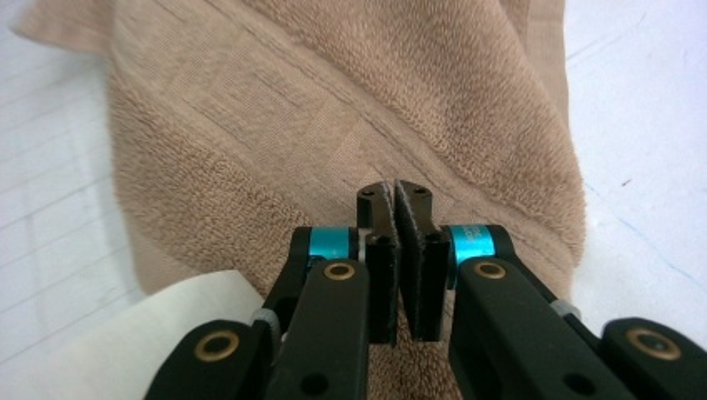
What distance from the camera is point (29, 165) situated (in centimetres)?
16.9

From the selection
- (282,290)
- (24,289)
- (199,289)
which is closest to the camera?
(282,290)

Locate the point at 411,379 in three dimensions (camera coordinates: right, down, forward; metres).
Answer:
(0.015, 0.045, 0.091)

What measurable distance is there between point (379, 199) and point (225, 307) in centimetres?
5.6

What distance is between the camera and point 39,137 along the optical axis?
17.7cm

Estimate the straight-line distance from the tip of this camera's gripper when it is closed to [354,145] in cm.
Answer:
3.1

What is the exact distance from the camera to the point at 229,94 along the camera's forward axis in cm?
13.4

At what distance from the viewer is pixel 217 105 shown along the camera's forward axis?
0.443 feet

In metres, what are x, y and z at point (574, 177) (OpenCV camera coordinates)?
(0.068, -0.007, 0.111)

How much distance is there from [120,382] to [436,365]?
0.342 ft

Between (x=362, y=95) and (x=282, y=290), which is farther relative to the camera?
(x=362, y=95)

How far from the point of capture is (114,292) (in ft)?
0.443

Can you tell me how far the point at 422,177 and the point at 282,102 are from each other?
57 mm

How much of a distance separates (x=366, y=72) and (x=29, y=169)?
0.538 feet

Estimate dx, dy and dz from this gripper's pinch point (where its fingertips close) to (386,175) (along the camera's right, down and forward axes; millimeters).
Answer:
(2, -15, 10)

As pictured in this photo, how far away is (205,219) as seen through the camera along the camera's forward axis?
0.407ft

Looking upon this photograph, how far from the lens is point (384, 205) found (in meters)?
0.092

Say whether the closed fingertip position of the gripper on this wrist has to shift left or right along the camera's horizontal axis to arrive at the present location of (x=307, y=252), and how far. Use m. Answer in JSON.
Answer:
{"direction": "left", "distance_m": 0.019}

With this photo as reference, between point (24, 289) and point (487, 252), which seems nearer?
point (487, 252)

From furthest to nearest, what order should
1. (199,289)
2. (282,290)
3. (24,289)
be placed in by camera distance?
(24,289), (199,289), (282,290)

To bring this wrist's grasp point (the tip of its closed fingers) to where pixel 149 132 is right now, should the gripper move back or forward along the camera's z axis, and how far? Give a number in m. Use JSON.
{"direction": "forward", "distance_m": 0.023}

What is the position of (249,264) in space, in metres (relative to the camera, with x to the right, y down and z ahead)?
(-0.034, 0.021, 0.118)

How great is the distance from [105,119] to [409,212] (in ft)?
0.552

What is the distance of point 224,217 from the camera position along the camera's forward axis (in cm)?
12.4

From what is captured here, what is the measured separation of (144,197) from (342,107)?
0.259 feet

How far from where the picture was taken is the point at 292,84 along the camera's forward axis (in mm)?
131
